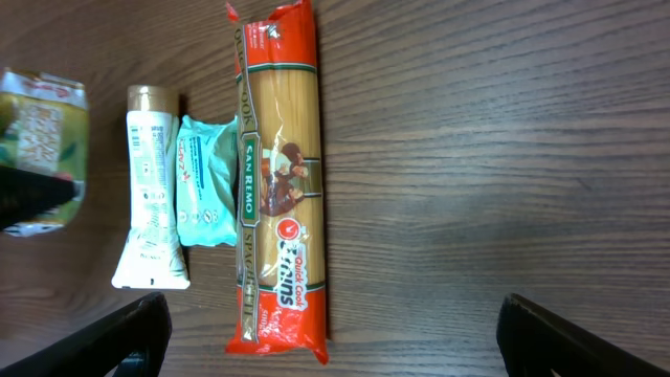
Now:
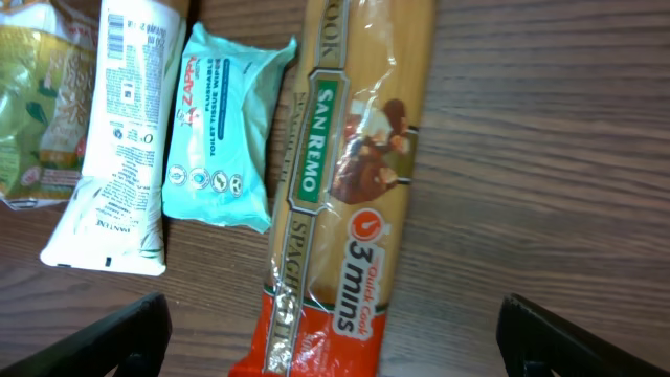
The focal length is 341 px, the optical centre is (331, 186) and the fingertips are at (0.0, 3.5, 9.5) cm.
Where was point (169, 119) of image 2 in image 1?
[174, 181]
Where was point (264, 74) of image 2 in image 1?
[219, 142]
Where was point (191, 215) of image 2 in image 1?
[195, 242]
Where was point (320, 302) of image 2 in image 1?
[268, 286]
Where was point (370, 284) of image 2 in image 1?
[298, 269]
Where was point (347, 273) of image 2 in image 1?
[282, 264]
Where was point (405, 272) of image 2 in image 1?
[336, 261]
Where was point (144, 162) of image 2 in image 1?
[162, 211]
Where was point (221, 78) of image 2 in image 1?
[197, 149]
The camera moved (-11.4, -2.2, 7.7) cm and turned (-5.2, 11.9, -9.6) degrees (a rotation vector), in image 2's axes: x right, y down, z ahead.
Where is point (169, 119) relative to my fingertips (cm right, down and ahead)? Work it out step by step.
Same point in image 1: (174, 181)
Lens distortion: small
Without the rotation = (174, 181) rotated by (5.2, -11.9, 9.6) degrees = (82, 111)
Shift in x = 82 − 169 = -87 px
Pixels from centre = 82 − 331 = -249 px
Depth = (focal length × move right − pixels from centre × move ahead) ÷ shift = (341 × (-11.4) − (-249) × 7.7) ÷ (-87) = (-3887.4 − (-1917.3)) ÷ (-87) = -1970.1 ÷ (-87) = 22.6 cm
Right of the camera ≈ -10.9 cm
Down from the camera ≈ -4.5 cm
Offset = (right, down, depth) − fingertips = (-10.9, -4.5, 22.6) − (0.0, 3.5, 9.5) = (-10.9, -8.0, 13.1) cm
Between the fingers? no
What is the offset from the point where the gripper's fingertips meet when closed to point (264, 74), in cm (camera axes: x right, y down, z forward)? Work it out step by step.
Same point in image 1: (219, 142)
Lens distortion: small
Without the rotation = (219, 142) rotated by (5.2, -11.9, 9.6) degrees = (144, 78)
Shift in x = 144 − 264 = -120 px
Pixels from centre = 144 − 331 = -187 px
Depth = (focal length × move right − pixels from centre × move ahead) ÷ shift = (341 × (-11.4) − (-187) × 7.7) ÷ (-120) = (-3887.4 − (-1439.9)) ÷ (-120) = -2447.5 ÷ (-120) = 20.4 cm
Right of the camera = (x − centre x) × depth ÷ focal length = (264 − 331) × 20.4 ÷ 341 = -4.0 cm
Down from the camera = (y − centre y) × depth ÷ focal length = (74 − 186) × 20.4 ÷ 341 = -6.7 cm
Offset = (right, down, depth) − fingertips = (-4.0, -6.7, 20.4) − (0.0, 3.5, 9.5) = (-4.0, -10.2, 10.9) cm
Between the fingers? no
